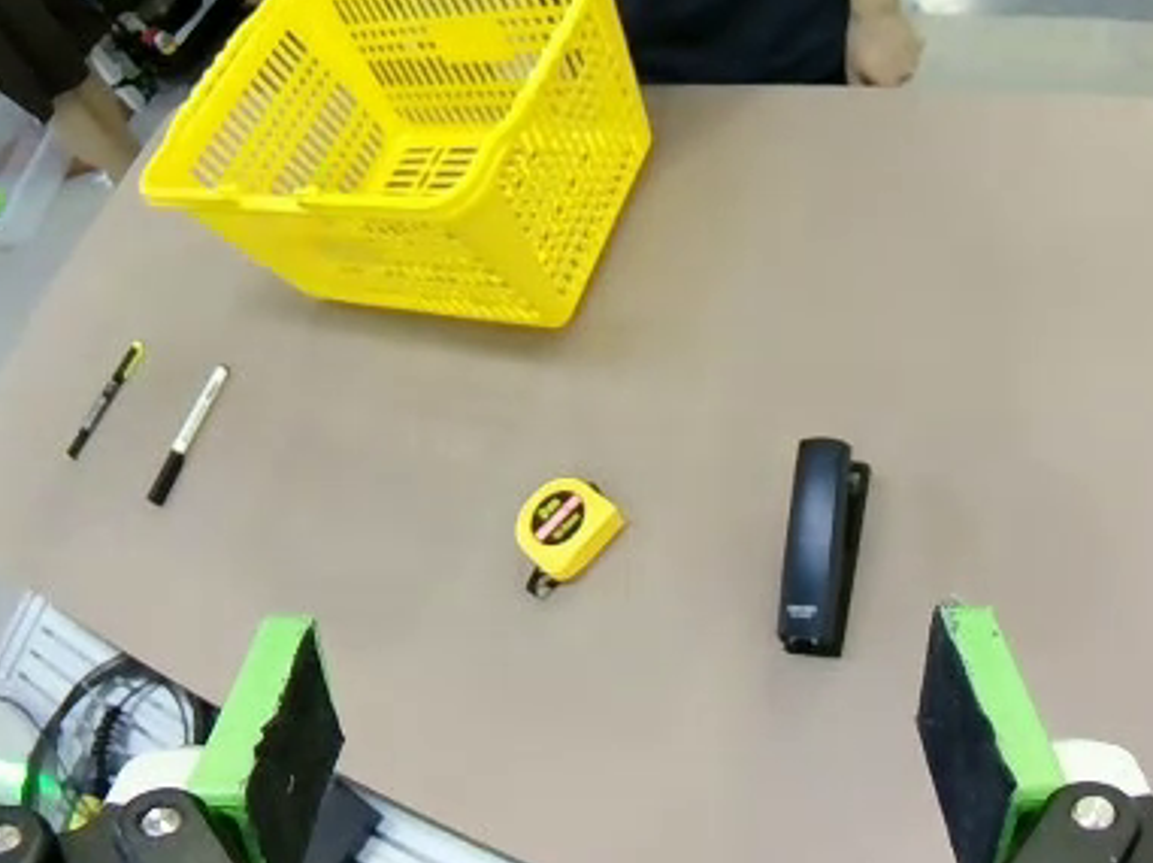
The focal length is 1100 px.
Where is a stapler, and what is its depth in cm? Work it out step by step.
Pixel: (821, 543)
Edges: (806, 655), (837, 440)
Apparent span = sqrt((837 - 806)^2 + (655 - 440)^2) = 217 px
Real span ≈ 12.0 cm
Distance = focal length * real span / apparent span = 1100 * 12.0 / 217 = 60.8 cm
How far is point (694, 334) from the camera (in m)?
0.748
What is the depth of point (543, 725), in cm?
62.4
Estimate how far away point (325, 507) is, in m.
0.794
